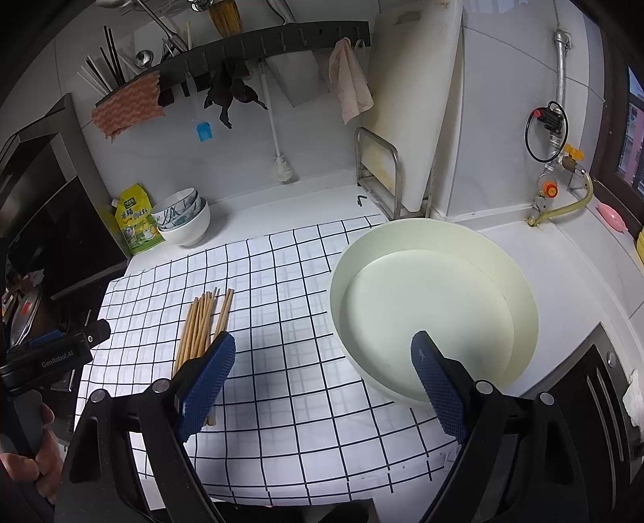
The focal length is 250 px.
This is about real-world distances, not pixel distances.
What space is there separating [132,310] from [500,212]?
83.9 cm

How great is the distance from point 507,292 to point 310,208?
0.453 metres

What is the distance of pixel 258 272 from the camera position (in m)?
0.445

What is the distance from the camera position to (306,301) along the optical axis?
15.35 inches

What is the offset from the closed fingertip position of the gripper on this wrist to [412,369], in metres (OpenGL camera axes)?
(0.107, -0.078, -0.142)

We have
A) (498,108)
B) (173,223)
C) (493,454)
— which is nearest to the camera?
(493,454)

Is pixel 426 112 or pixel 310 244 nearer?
pixel 426 112

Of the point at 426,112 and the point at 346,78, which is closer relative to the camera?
the point at 426,112

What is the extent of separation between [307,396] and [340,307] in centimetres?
12.9

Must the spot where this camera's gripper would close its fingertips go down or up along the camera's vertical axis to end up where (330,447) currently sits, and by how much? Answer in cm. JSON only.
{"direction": "down", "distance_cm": 16.4}

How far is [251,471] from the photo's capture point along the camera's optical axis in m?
0.217

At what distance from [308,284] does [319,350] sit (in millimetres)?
122

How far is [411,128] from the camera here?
0.337 m

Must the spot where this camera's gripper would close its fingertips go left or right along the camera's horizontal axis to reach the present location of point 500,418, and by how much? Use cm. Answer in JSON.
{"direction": "right", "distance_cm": 5.3}

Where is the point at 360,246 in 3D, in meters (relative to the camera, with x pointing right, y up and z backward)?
(0.054, 0.042, -0.361)

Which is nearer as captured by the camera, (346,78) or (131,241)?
(346,78)

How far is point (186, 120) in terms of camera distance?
409 millimetres

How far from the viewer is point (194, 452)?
23.2 centimetres

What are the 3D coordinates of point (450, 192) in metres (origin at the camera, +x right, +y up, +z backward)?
(0.234, 0.151, -0.396)

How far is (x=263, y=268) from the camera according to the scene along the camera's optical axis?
17.70 inches

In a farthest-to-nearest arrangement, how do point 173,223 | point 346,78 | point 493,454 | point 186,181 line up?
point 186,181
point 173,223
point 346,78
point 493,454

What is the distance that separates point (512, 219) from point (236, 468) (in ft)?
2.351

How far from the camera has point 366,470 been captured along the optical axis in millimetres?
210

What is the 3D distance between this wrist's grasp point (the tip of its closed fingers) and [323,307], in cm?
25.0

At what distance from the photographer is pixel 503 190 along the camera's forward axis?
408 mm

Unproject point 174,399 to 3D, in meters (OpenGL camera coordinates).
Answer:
(-0.050, -0.042, -0.065)

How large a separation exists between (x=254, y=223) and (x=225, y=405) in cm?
40.8
